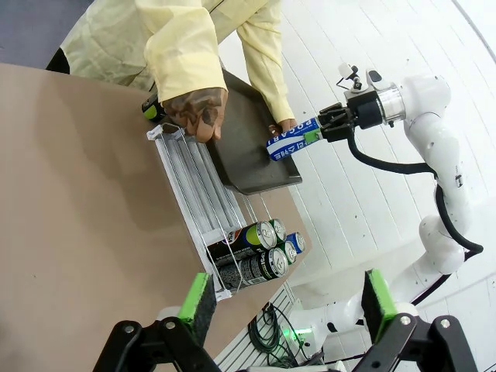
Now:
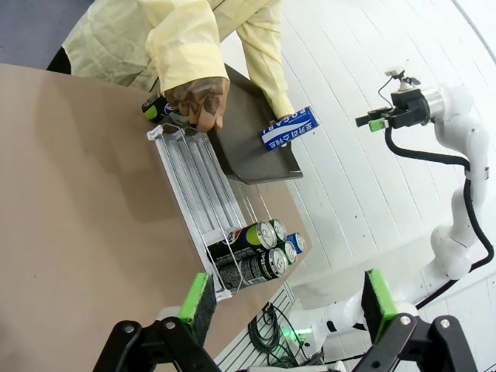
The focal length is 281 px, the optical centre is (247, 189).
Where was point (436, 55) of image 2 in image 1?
[436, 55]
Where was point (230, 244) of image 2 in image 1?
[230, 244]
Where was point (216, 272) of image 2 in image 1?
[216, 272]
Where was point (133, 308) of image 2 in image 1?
[133, 309]
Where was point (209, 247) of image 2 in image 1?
[209, 247]
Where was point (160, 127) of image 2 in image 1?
[159, 127]
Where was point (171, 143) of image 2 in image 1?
[171, 143]
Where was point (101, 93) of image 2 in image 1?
[100, 93]
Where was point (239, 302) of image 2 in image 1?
[239, 302]
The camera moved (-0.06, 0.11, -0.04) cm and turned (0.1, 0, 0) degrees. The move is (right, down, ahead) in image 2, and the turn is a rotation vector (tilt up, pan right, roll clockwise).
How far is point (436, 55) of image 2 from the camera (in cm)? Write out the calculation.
In image 1: (436, 55)
Lens distortion: too large to triangulate
Depth by eye ≈ 149.2 cm
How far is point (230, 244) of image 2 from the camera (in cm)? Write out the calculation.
In image 1: (230, 244)
Lens distortion: small
Without the rotation = (230, 244) rotated by (-0.1, 0, 0) degrees = (230, 245)
Shift in y = 245 − 244 = 1 px, too small to triangulate
Depth by eye ≈ 52.1 cm
